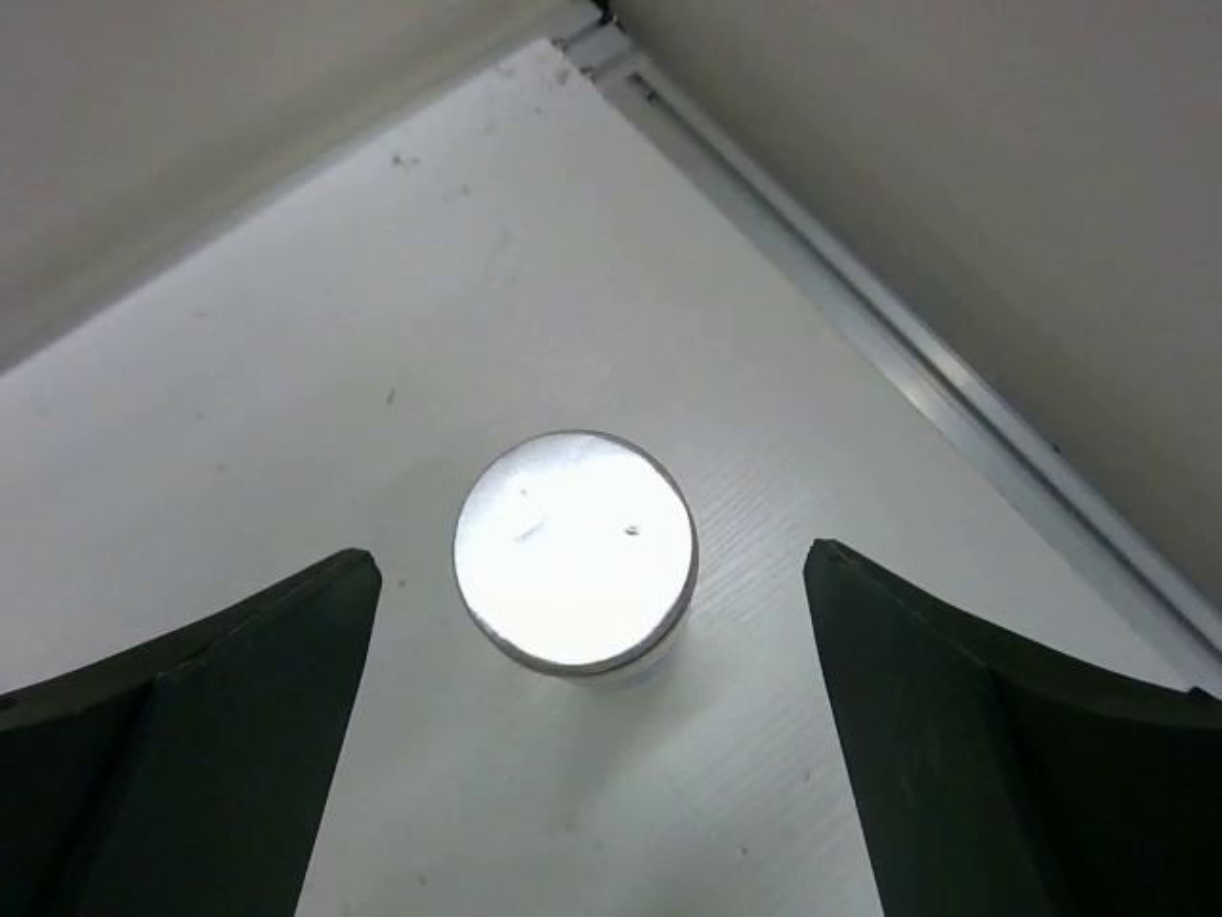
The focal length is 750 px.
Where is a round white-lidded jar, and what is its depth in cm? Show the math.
Pixel: (575, 535)
Edges: (546, 674), (605, 435)
Apparent size = √((605 − 546)² + (674 − 435)²) = 246 px
True size ≈ 5.8 cm
Depth = focal length × true size ÷ apparent size = 750 × 5.8 ÷ 246 = 17.7 cm
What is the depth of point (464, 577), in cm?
17.5
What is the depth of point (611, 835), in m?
0.289
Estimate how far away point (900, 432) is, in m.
0.336
